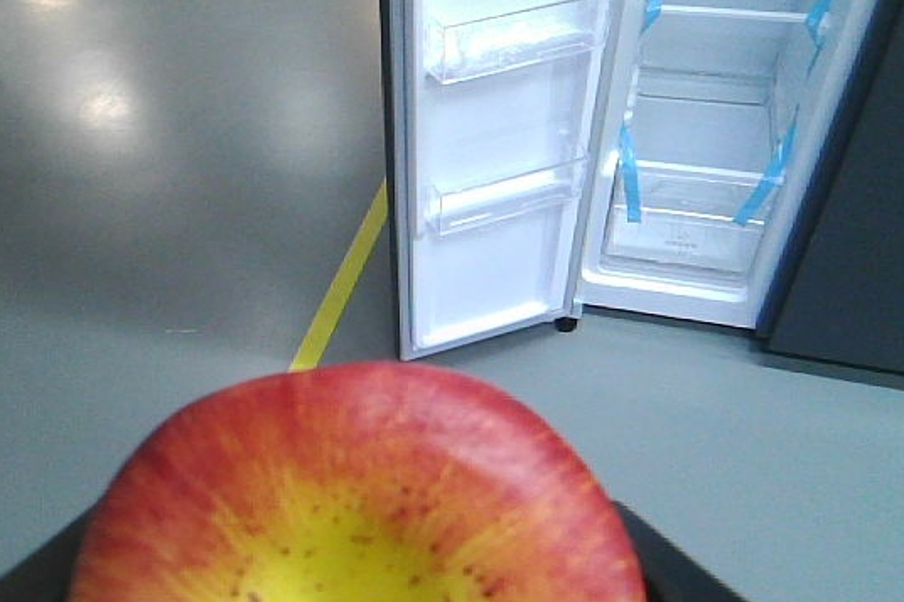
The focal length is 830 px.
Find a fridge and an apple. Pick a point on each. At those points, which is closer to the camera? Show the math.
Fridge: at (606, 135), depth ≈ 148.1 cm
Apple: at (355, 570), depth ≈ 8.7 cm
Depths: 8.7 < 148.1
Closer: apple
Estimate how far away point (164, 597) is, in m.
0.08
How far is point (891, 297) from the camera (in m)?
1.49
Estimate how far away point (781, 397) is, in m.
1.61
